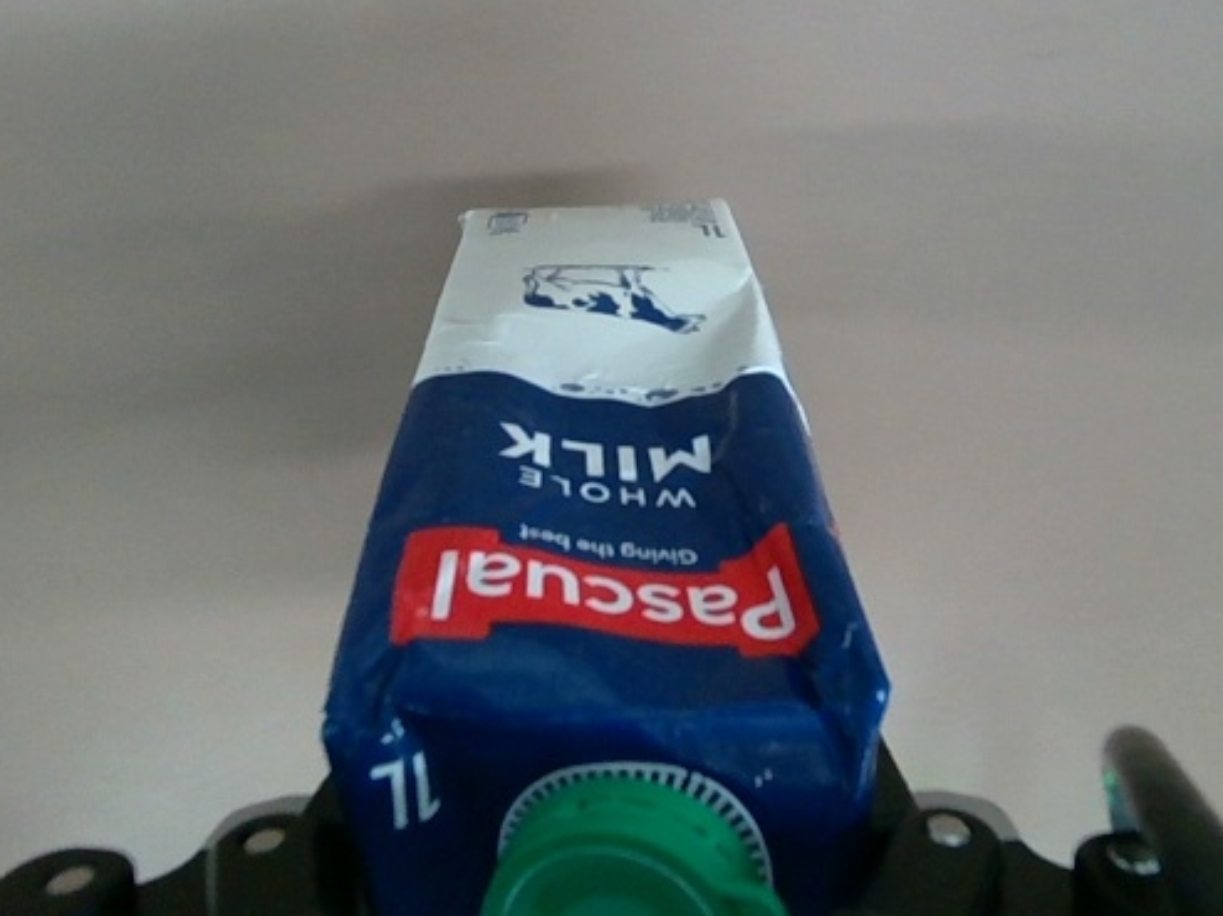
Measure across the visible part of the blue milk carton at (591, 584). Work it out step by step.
Actual span: about 6.4 cm
Edge pixels: (357, 584), (850, 584)
Span in the image = 850 - 357 = 493 px
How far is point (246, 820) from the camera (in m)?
0.113
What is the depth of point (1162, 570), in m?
0.485
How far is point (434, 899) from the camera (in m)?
0.111
